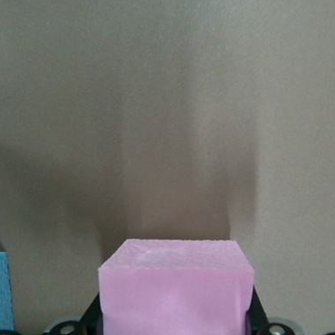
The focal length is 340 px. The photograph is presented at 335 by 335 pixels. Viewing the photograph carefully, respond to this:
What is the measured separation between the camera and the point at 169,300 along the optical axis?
12.6 centimetres

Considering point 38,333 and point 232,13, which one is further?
point 38,333

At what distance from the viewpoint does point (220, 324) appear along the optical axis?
126 millimetres

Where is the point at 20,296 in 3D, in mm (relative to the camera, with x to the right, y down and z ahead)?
(-82, 72, 194)

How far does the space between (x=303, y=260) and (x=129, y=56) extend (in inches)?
5.82

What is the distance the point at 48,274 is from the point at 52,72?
0.11 m

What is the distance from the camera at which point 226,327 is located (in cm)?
12.5

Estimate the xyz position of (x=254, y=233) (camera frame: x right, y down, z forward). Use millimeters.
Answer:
(49, 38, 187)

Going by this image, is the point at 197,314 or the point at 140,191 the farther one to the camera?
the point at 140,191

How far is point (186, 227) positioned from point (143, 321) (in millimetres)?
68

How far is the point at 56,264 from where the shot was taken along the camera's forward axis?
192mm

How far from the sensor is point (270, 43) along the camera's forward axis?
176mm

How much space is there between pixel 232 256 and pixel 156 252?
0.03m

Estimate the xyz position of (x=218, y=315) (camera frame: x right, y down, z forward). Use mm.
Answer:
(20, 56, 125)

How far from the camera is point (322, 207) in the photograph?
0.605 feet

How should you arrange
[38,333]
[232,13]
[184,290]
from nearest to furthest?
[184,290], [232,13], [38,333]

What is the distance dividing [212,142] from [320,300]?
114 mm

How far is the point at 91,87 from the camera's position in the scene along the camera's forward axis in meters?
0.18

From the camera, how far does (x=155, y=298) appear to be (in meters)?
0.13

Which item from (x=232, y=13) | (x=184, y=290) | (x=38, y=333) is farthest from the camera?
(x=38, y=333)

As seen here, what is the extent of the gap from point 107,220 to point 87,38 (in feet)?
0.31

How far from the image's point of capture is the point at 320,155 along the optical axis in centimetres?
18.1
